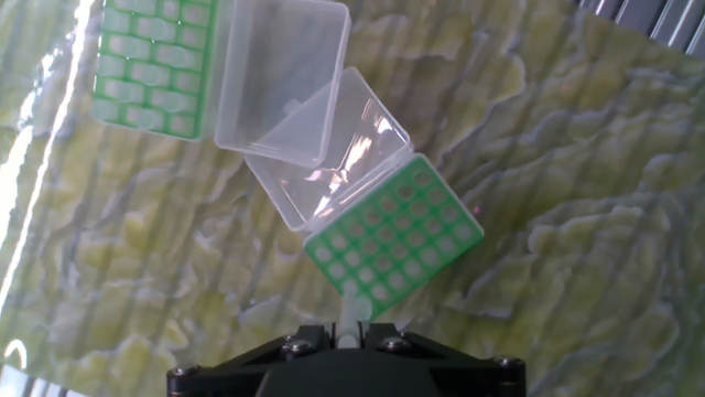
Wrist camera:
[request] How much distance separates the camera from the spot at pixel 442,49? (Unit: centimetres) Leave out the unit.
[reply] 50.6
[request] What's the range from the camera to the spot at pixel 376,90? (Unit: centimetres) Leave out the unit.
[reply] 51.6
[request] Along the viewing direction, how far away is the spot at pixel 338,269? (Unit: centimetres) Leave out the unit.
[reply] 41.2
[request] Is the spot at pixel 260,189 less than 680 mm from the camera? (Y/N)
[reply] Y
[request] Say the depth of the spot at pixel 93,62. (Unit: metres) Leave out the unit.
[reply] 0.518
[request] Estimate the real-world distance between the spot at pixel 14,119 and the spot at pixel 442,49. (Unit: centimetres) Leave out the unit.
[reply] 45.6
